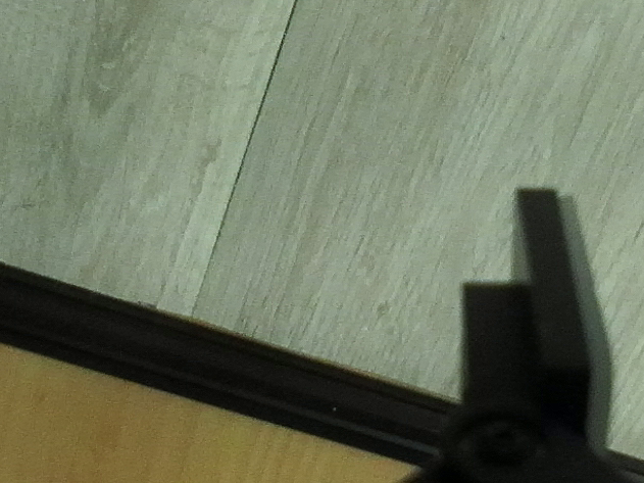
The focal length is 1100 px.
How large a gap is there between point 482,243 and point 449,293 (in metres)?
0.025

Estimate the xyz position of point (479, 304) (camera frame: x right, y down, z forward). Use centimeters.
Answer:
(1.9, 0.8, 13.3)

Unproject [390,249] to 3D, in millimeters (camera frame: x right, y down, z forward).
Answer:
(25, 3, 398)

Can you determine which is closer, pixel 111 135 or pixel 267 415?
pixel 111 135

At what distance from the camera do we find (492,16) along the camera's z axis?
348 mm

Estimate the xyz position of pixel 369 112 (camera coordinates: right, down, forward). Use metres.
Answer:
(0.016, -0.043, 0.370)

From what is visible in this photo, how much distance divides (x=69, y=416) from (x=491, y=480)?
1.235 ft

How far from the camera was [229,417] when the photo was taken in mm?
448

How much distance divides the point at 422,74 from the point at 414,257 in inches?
2.84

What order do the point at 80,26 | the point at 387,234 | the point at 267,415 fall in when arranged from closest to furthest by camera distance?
the point at 80,26, the point at 387,234, the point at 267,415

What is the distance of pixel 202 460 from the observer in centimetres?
46.3

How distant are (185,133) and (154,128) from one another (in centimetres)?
1.0

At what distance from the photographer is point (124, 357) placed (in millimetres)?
418

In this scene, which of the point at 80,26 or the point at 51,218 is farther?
the point at 51,218

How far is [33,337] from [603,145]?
0.217 m

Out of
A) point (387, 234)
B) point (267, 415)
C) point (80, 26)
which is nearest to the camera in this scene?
point (80, 26)

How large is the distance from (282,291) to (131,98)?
9.0cm

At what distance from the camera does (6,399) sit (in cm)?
45.4

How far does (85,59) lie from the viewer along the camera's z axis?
370mm

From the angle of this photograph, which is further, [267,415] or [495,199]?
[267,415]

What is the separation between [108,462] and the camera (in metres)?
0.468

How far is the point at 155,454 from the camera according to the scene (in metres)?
0.463

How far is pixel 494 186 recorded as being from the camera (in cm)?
38.0
